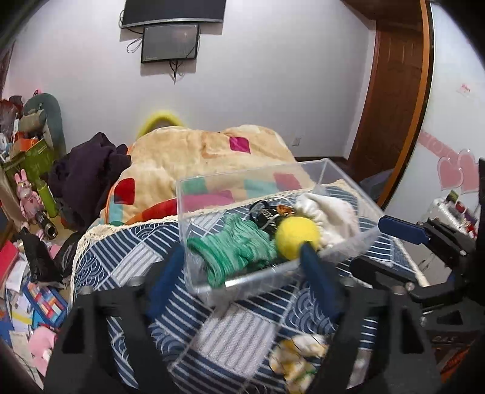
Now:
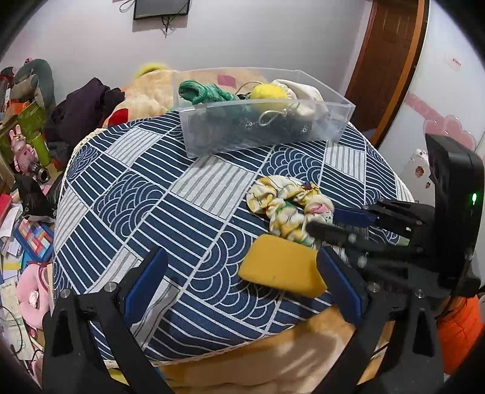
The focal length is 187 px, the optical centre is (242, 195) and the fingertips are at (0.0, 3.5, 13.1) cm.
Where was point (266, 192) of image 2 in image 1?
[289, 359]
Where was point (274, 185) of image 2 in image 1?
[297, 350]
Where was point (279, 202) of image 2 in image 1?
[300, 370]
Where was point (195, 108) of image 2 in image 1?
[213, 289]
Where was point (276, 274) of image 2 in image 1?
out of view
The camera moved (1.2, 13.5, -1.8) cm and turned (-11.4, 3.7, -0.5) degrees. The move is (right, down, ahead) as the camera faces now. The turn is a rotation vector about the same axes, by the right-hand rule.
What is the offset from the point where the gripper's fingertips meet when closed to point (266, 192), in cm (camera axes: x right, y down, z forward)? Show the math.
Same point in image 1: (289, 359)
Lens distortion: too large to triangulate
Depth by eye ≈ 17.8 cm
Right of the camera = (x - centre x) × depth / focal length = (266 - 242) × 17.8 / 187 = 2.3 cm
Down from the camera = (y - centre y) × depth / focal length = (192 - 195) × 17.8 / 187 = -0.3 cm
From the fingertips = (right, down, depth) - fingertips = (2.3, -0.3, 17.8) - (0.0, 3.5, 13.1) = (2.3, -3.8, 4.7) cm
Is that point where the fingertips would close? no
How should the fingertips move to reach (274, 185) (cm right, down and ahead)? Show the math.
Same point in image 1: (297, 350)
Lens distortion: too large to triangulate
Depth by eye ≈ 18.3 cm
Right of the camera = (x - centre x) × depth / focal length = (274 - 242) × 18.3 / 187 = 3.1 cm
Down from the camera = (y - centre y) × depth / focal length = (185 - 195) × 18.3 / 187 = -1.0 cm
From the fingertips = (right, down, depth) - fingertips = (3.1, -1.0, 18.3) - (0.0, 3.5, 13.1) = (3.1, -4.5, 5.2) cm
Is that point where the fingertips would close? no
